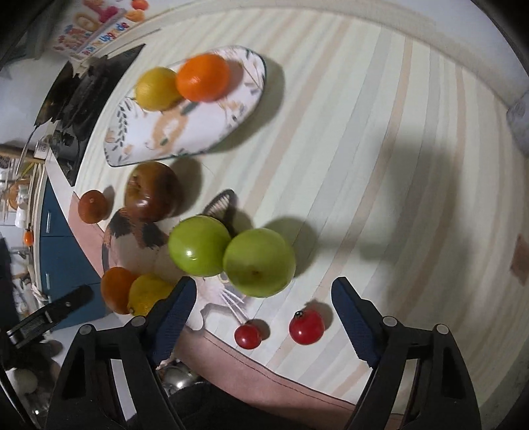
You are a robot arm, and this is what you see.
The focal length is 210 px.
Operator: Reading the picture as a north-up map, is the green apple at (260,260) further north than the orange at (202,79)?
Robot: no
Operator: Splitting the photo down the middle, which half would be safe to throw away if the part of the plate at (138,135) is needed, right or left?
Robot: right
